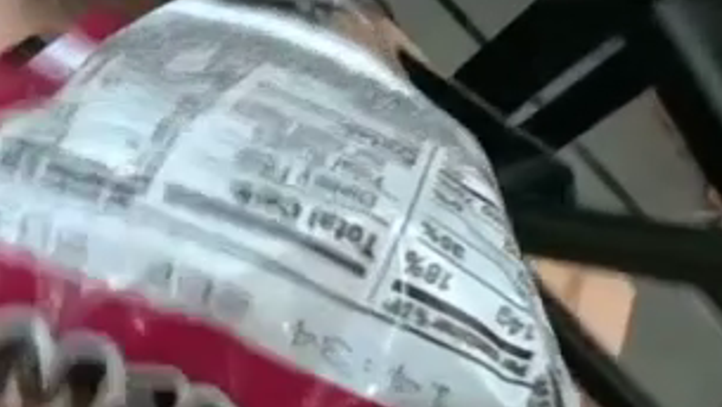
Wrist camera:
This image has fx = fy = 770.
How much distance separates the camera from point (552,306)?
43.1 cm
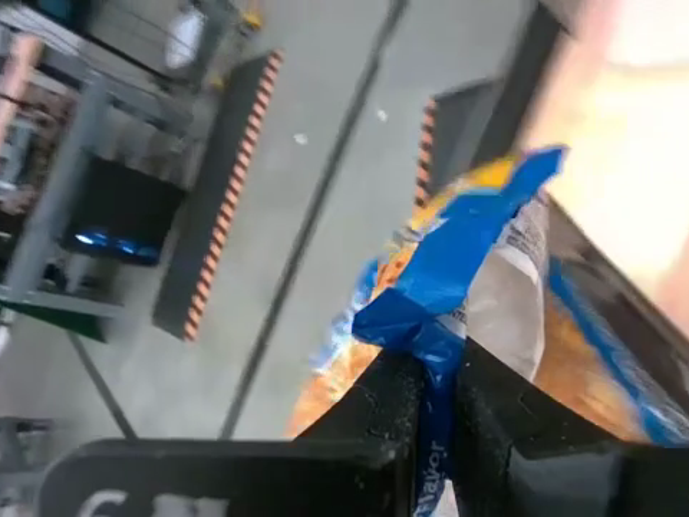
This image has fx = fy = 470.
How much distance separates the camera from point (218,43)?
278.1 cm
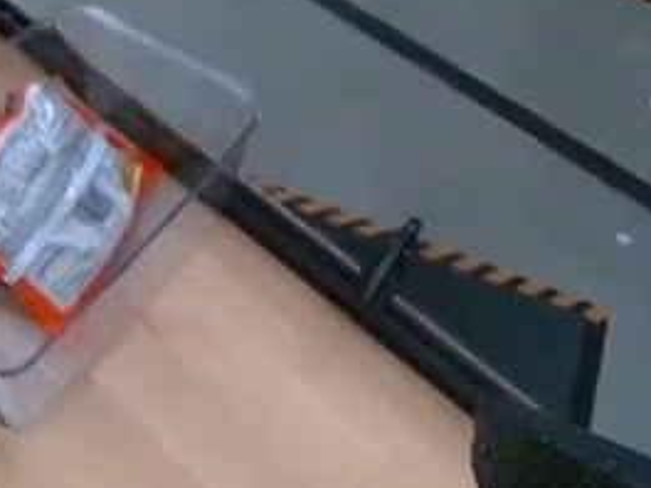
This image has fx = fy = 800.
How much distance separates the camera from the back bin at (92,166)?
48.9 cm
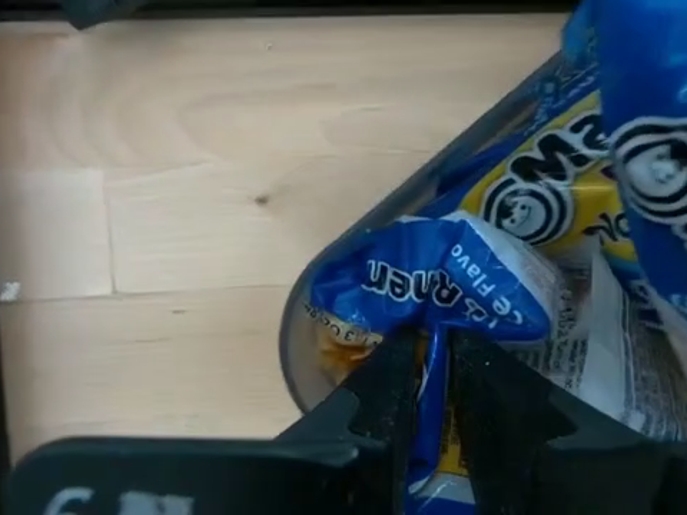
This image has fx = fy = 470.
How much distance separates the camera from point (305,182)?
17.5 cm
